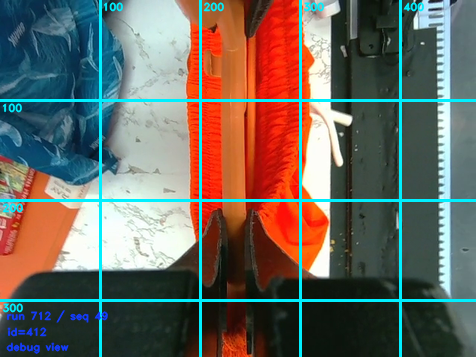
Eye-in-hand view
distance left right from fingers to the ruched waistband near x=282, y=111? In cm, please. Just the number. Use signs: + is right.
2.8

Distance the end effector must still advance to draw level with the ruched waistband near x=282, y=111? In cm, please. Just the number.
7.5

